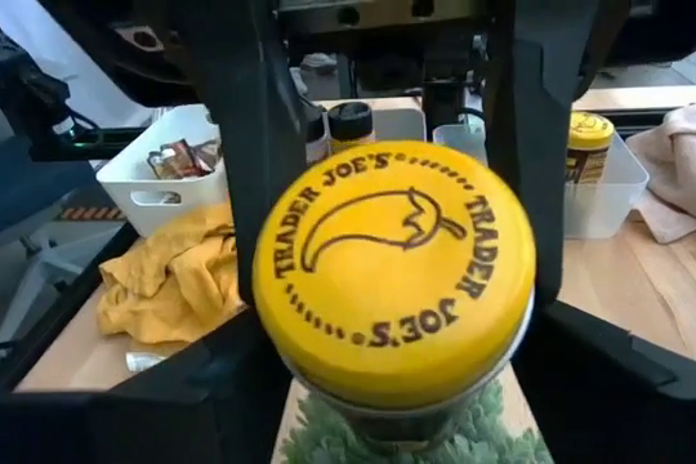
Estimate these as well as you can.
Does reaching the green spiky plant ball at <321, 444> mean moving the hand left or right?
Looks like left.
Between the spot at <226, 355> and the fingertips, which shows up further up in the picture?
In the picture, the fingertips appear further up.
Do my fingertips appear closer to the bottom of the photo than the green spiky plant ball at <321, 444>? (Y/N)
N.
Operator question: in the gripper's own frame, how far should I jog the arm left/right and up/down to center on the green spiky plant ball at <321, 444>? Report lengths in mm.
The gripper should go 24 millimeters to the left and 74 millimeters down.
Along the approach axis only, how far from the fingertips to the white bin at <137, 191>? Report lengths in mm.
Approx. 328 millimeters.
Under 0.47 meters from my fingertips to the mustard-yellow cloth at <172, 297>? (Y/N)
Y
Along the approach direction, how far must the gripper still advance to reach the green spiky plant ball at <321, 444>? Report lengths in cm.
2.3 centimeters forward.
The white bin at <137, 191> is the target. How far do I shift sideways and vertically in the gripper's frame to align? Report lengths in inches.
The in-plane displacement from the gripper axis to the white bin at <137, 191> amounts to 9.5 inches to the left and 2.3 inches down.
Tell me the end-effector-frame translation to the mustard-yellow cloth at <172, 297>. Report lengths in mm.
The hand-frame displacement from the fingertips to the mustard-yellow cloth at <172, 297> is 163 millimeters to the left, 116 millimeters down and 207 millimeters forward.
